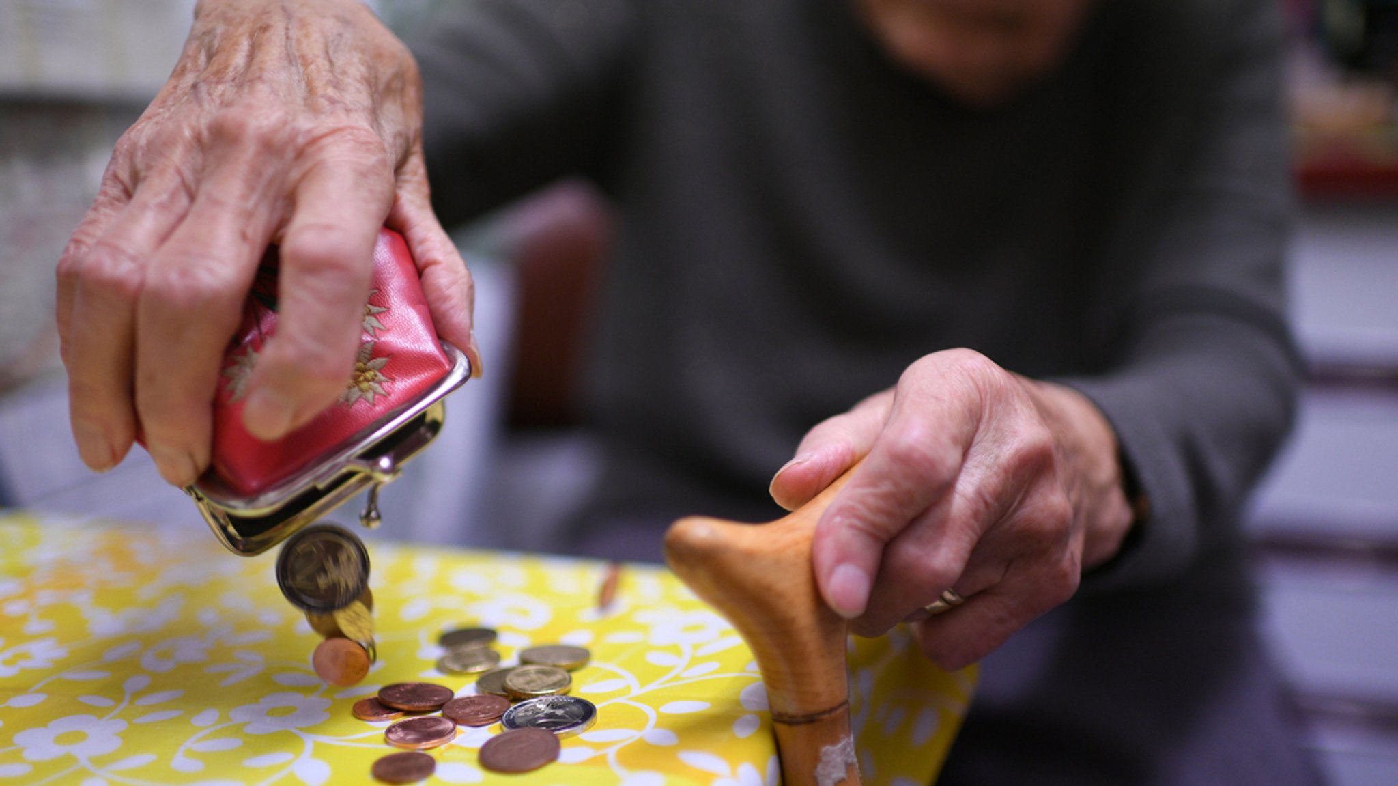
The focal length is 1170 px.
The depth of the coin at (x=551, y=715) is 286 mm.
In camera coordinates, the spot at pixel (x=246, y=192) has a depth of 285 mm.
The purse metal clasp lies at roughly 288 mm from the camera.
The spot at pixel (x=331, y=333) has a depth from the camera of 269 mm.
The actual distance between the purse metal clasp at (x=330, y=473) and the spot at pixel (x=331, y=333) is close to 39 mm.
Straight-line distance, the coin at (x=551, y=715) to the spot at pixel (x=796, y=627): 66 mm.
